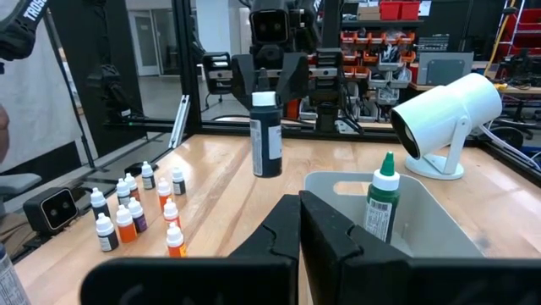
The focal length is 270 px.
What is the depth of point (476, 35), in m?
3.509
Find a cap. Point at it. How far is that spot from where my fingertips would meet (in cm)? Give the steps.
Where the fingertips would meet: at (298, 200), depth ≈ 10.9 cm
Cap: at (175, 237), depth ≈ 30.6 cm
Ahead = object depth − fingertip depth = 30.6 − 10.9 = 19.7 cm
Right of the fingertips ≈ -11.8 cm
Down from the fingertips ≈ 7.5 cm
Distance = √(ahead² + right² + down²) = √(19.7² + (-11.8)² + 7.5²) = 24.2 cm
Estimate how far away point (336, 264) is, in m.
0.062
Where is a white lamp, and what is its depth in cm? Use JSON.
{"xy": [434, 119], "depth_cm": 46.4}
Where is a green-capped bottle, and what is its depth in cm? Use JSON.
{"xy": [384, 195], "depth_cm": 29.8}
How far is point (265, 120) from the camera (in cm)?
29.4
